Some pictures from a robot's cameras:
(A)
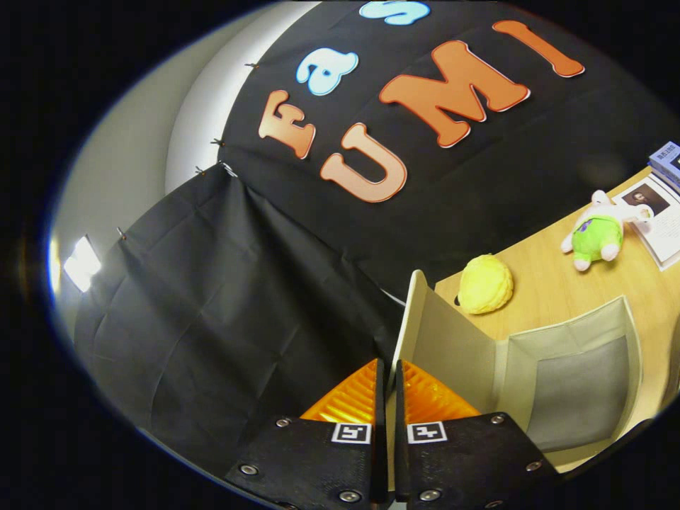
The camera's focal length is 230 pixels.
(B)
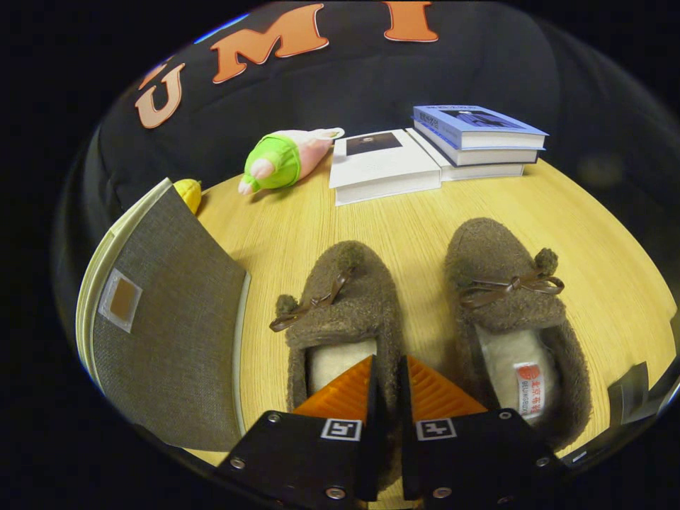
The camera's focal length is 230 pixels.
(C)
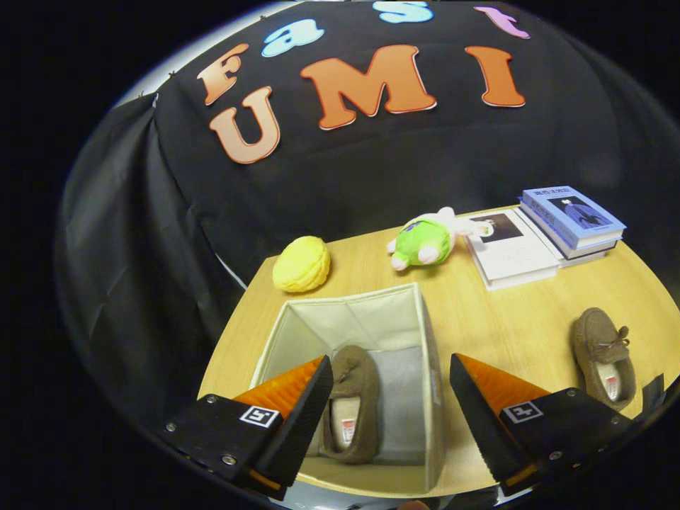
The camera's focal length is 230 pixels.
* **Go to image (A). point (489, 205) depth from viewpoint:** 61.2 centimeters
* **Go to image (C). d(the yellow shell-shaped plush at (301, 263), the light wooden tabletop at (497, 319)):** 44.1 centimeters
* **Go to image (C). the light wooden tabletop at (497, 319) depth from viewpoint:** 30.8 centimeters
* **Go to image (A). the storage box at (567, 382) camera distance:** 17.7 centimeters
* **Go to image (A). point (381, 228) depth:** 91.5 centimeters
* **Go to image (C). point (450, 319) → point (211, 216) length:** 100.8 centimeters
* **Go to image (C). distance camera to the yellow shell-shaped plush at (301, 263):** 55.4 centimeters
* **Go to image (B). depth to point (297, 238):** 31.3 centimeters
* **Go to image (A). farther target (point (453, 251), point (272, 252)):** point (272, 252)
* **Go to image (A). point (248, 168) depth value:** 103.6 centimeters
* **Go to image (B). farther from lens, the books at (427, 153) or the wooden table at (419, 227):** the books
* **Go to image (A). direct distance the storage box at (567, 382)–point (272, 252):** 108.4 centimeters
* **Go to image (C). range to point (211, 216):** 91.5 centimeters
